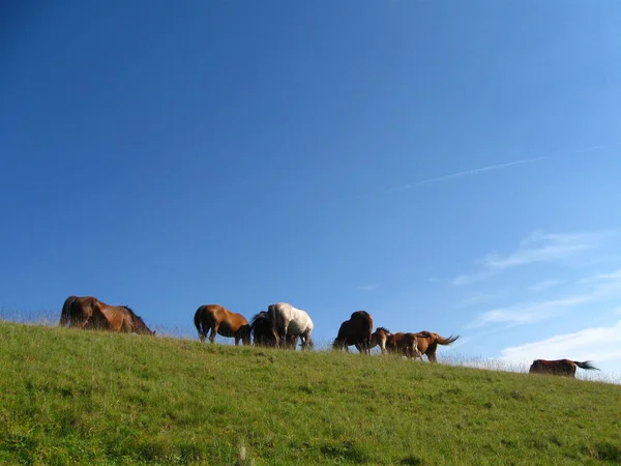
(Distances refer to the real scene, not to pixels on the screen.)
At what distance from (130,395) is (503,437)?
26.2 ft

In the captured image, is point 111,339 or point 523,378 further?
point 523,378

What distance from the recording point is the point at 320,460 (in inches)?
377

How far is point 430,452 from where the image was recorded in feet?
34.1

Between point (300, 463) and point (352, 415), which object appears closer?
point (300, 463)

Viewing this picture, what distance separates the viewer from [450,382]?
16.9 metres

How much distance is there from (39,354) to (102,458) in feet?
18.3

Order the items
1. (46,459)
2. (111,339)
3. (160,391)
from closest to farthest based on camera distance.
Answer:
(46,459), (160,391), (111,339)

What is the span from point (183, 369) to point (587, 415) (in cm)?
1076

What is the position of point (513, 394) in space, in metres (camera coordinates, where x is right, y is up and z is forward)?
(5.98, -4.73, 16.06)

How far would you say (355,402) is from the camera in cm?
1338

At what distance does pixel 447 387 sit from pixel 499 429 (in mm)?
3613

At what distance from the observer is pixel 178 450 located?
9195mm

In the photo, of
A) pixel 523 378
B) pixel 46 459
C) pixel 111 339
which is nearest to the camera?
pixel 46 459

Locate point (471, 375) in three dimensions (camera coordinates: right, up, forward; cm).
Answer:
(552, -488, 1873)

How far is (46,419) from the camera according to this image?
9.63m

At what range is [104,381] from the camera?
11.9 metres

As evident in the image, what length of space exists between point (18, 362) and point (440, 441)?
9.39 meters

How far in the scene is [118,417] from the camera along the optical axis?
10172mm

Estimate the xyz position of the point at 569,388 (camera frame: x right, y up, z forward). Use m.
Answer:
(8.72, -5.24, 18.38)

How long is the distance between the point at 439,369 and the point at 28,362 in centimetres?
1317

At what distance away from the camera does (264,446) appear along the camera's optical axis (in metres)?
9.82

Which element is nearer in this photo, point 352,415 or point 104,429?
point 104,429
